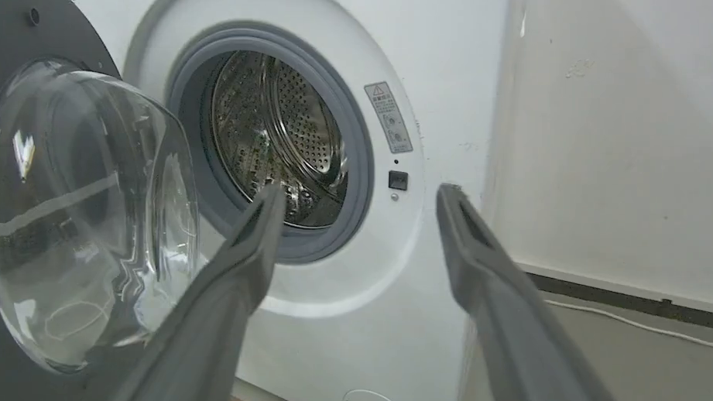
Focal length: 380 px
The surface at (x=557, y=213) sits 88.7 cm from the camera.
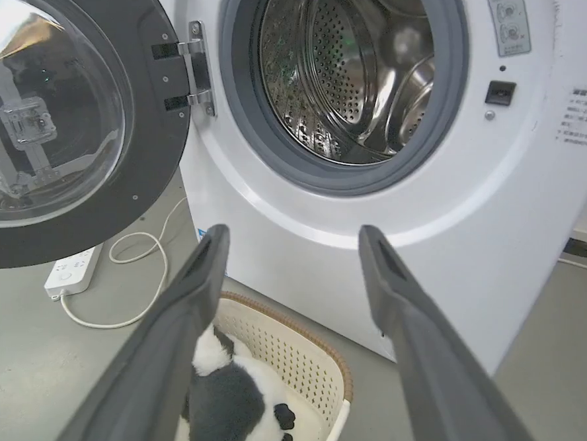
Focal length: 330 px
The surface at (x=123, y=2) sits 38.8 cm from the camera.
